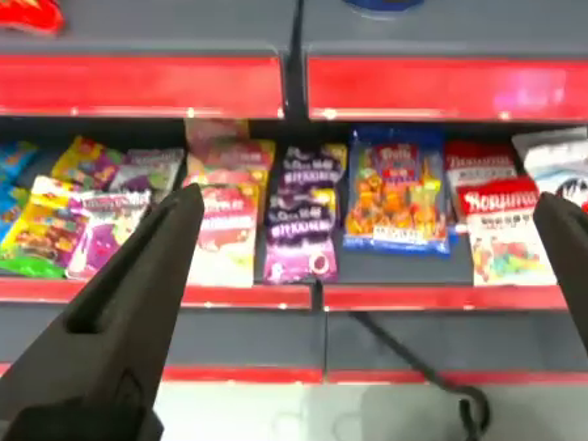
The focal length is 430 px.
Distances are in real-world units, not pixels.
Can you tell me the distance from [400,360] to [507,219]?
525 millimetres

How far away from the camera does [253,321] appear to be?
3.284 ft

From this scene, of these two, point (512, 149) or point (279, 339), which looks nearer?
point (512, 149)

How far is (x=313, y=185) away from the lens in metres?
0.700

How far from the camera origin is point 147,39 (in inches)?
11.90

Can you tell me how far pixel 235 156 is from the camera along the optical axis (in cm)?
74.7

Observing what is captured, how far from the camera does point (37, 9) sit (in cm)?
31.6

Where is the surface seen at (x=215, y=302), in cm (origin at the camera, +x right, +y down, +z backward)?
(-11.4, 12.5, -66.1)

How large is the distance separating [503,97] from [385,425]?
1.076 m

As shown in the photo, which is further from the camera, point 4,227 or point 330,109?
point 4,227

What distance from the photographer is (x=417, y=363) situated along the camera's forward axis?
40.30 inches

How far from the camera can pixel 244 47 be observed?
291 mm

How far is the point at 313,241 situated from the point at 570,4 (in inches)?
17.26

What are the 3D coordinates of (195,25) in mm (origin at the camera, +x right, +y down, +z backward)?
(-67, -136, -309)

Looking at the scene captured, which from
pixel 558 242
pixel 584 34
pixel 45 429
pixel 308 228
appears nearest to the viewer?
pixel 45 429

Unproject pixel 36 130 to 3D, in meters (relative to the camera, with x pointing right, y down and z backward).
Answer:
(-0.482, -0.170, -0.865)

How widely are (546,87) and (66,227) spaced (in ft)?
2.325

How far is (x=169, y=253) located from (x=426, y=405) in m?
1.223

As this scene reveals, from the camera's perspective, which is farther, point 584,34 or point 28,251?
point 28,251

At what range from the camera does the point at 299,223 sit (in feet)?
2.195

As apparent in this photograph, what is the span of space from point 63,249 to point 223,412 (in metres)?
0.664

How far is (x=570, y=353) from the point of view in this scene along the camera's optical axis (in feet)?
3.316

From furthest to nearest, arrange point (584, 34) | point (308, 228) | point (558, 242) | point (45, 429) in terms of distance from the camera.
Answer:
point (308, 228)
point (584, 34)
point (558, 242)
point (45, 429)
